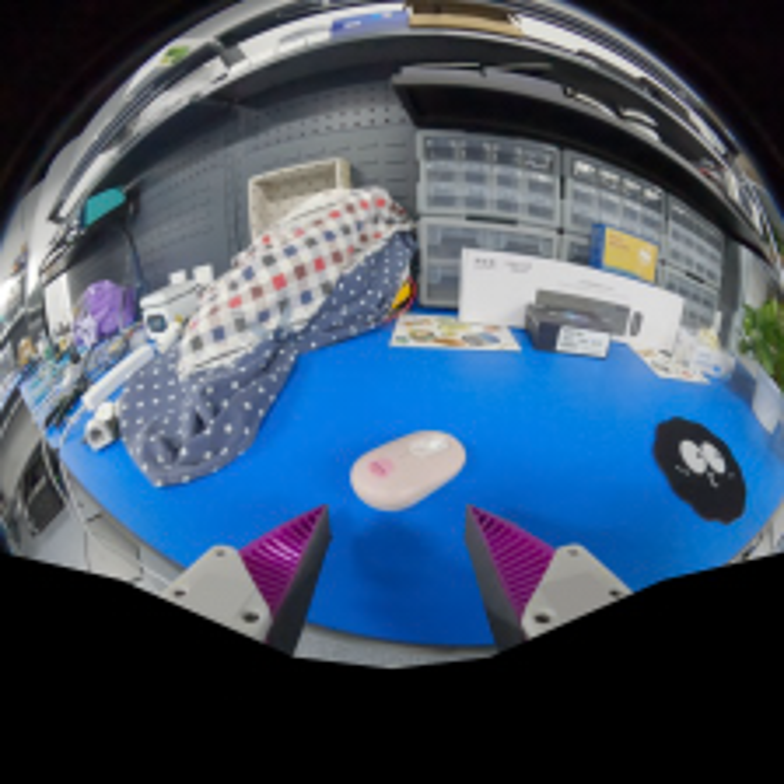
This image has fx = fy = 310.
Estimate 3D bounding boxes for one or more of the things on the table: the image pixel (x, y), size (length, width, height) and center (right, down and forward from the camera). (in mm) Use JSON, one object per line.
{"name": "pink computer mouse", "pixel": [390, 477], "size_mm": [95, 50, 30], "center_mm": [15, 66, 243]}

